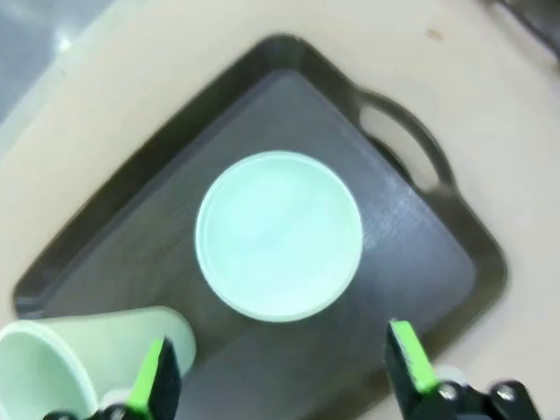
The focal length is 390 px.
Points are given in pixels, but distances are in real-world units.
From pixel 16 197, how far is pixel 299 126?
0.32m

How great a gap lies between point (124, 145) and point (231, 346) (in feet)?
0.68

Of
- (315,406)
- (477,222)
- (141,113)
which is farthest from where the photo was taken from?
(141,113)

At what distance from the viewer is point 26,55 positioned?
1444mm

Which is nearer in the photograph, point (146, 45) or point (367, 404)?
point (367, 404)

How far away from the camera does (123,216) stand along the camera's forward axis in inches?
13.25

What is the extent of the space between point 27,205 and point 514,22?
53.4cm

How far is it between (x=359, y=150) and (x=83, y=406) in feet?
0.94

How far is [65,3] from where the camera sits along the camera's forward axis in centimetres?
143.1

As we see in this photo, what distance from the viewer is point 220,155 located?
0.33 metres

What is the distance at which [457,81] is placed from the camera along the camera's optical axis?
0.30 meters

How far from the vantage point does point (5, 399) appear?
17.5cm

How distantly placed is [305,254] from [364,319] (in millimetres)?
82

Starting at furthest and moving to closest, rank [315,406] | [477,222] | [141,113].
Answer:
[141,113] > [315,406] > [477,222]

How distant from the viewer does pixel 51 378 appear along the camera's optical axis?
0.22 meters

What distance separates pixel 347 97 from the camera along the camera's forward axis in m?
0.30

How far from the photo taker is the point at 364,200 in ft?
0.99

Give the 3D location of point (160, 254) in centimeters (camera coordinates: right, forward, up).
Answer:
(-10.3, 32.6, -3.9)

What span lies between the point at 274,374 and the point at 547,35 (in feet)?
1.32

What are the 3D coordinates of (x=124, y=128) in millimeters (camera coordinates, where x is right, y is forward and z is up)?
(-148, 347, 78)

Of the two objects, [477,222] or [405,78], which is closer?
[477,222]

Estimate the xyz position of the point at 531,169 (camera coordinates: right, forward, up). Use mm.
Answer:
(216, 284, 34)

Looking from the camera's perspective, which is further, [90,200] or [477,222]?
[90,200]
